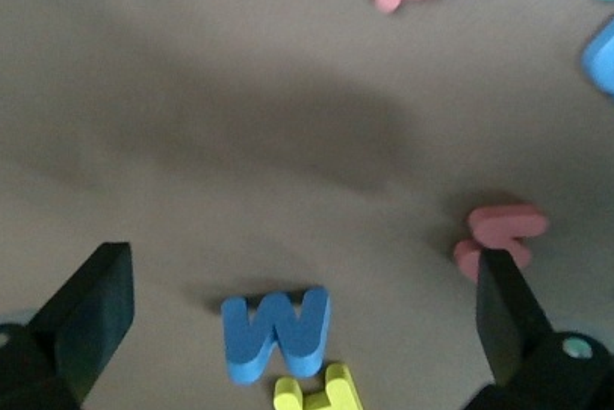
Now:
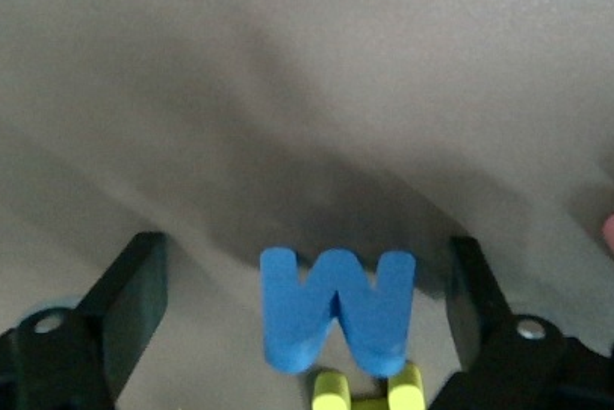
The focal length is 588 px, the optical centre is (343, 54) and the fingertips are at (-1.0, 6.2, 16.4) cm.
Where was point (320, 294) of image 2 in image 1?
[263, 325]
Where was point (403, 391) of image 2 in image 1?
[334, 383]
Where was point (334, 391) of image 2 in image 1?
[289, 391]
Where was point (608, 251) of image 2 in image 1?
[456, 269]
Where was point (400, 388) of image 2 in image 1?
[332, 381]
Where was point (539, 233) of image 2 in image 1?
[411, 262]
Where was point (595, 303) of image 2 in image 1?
[453, 306]
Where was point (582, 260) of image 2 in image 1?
[442, 278]
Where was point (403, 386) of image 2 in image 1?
[334, 380]
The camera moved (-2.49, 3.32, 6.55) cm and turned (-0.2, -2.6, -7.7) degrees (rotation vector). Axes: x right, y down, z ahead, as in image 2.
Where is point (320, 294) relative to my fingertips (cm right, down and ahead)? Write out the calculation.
Same point in image 1: (263, 325)
Lens distortion: small
Without the rotation = (263, 325) rotated by (0.2, 2.6, 7.7) degrees = (255, 310)
Shift in x = 255 - 320 = -65 px
Pixels from centre = 255 - 343 = -88 px
Depth = (focal length * move right - pixels from centre * move ahead) / shift = (588 * (-2.49) - (-88) * 6.55) / (-65) = (-1464.12 - (-576.4)) / (-65) = -887.72 / (-65) = 13.7 cm
Right of the camera = (x - centre x) * depth / focal length = (320 - 343) * 13.7 / 588 = -0.5 cm
Down from the camera = (y - centre y) * depth / focal length = (294 - 54) * 13.7 / 588 = 5.6 cm
From the fingertips = (right, down, depth) - fingertips = (-0.5, 5.6, 13.7) - (-1.0, 6.2, 16.4) = (0.5, -0.6, -2.7) cm
Is that point where the fingertips would close? maybe
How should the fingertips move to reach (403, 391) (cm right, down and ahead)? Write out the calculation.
Same point in image 1: (334, 383)
Lens distortion: small
Without the rotation = (334, 383) rotated by (0.2, 2.6, 7.7) degrees = (317, 378)
Shift in x = 317 - 403 = -86 px
Pixels from centre = 317 - 343 = -26 px
Depth = (focal length * move right - pixels from centre * move ahead) / shift = (588 * (-2.49) - (-26) * 6.55) / (-86) = (-1464.12 - (-170.3)) / (-86) = -1293.82 / (-86) = 15.0 cm
Right of the camera = (x - centre x) * depth / focal length = (403 - 343) * 15.0 / 588 = 1.5 cm
Down from the camera = (y - centre y) * depth / focal length = (391 - 54) * 15.0 / 588 = 8.6 cm
From the fingertips = (right, down, depth) - fingertips = (1.5, 8.6, 15.0) - (-1.0, 6.2, 16.4) = (2.5, 2.4, -1.4) cm
Is that point where the fingertips would close? no
